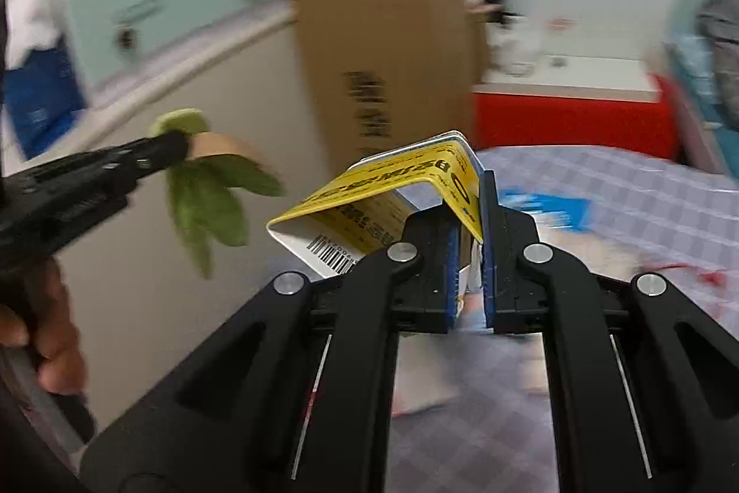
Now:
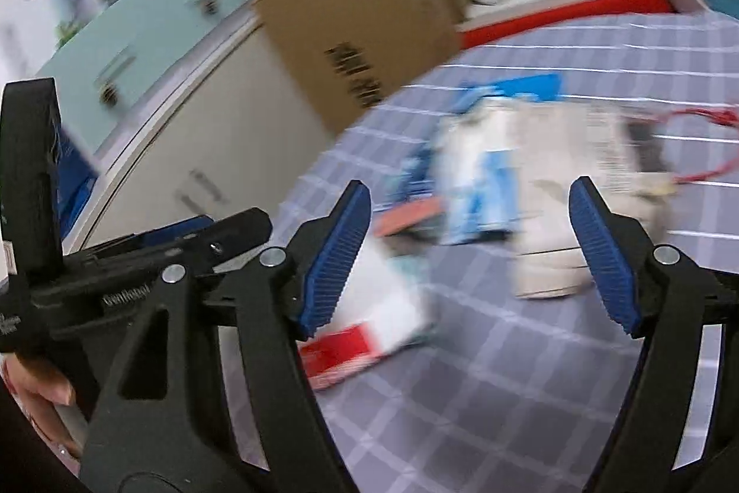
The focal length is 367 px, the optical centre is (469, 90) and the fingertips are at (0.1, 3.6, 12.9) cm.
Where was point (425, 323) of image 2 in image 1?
[447, 397]
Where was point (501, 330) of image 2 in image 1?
[502, 412]
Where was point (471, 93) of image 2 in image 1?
[513, 199]
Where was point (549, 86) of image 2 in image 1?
[578, 210]
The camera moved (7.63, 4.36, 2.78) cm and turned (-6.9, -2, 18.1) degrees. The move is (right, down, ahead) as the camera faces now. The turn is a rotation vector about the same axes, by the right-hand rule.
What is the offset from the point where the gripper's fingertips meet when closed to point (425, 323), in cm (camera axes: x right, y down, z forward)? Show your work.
Same point in image 1: (447, 397)
Lens distortion: too large to triangulate
Depth by eye ≈ 17.2 cm
Right of the camera ≈ -2.5 cm
Down from the camera ≈ 12.9 cm
Offset = (right, down, depth) − fingertips = (-2.5, 12.9, 17.2) − (0.1, 3.6, 12.9) = (-2.6, 9.3, 4.3) cm
Between the fingers? no
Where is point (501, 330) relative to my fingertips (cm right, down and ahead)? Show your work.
Same point in image 1: (502, 412)
Lens distortion: too large to triangulate
Depth by eye ≈ 17.3 cm
Right of the camera ≈ 1.8 cm
Down from the camera ≈ 13.5 cm
Offset = (right, down, depth) − fingertips = (1.8, 13.5, 17.3) − (0.1, 3.6, 12.9) = (1.7, 9.9, 4.4) cm
Between the fingers? no
